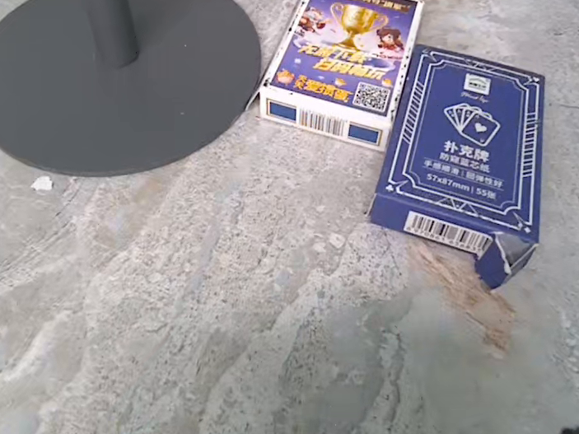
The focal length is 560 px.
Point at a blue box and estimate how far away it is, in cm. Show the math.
Pixel: (464, 156)
Edge pixels: (388, 147), (540, 187)
Apparent span = √((540 - 388)² + (187 - 147)²) = 157 px
Physical span ≈ 6.0 cm
Distance from the camera = focal length × physical span / apparent span = 560 × 6.0 / 157 = 21.4 cm
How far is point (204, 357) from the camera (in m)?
0.186
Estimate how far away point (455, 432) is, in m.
0.175
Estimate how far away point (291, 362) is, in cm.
18.6
